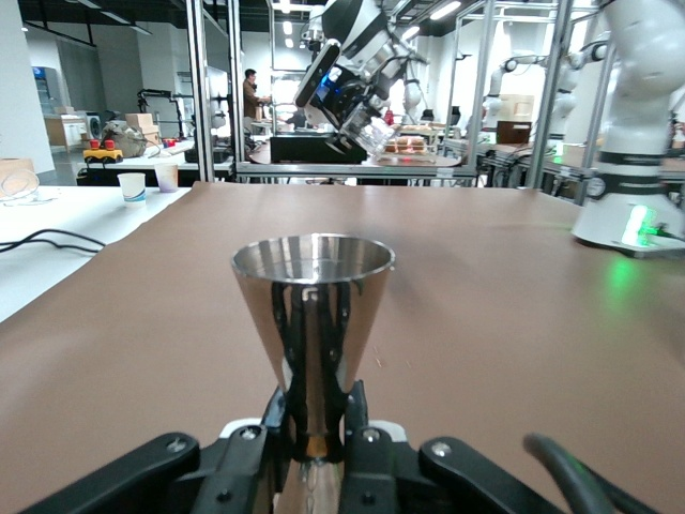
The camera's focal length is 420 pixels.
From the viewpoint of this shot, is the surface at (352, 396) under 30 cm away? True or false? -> True
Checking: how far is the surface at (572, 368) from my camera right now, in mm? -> 440
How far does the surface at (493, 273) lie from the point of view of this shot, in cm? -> 70
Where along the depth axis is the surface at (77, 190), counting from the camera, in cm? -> 131
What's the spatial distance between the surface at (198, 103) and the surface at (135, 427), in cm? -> 121
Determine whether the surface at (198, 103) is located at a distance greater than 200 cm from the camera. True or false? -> False
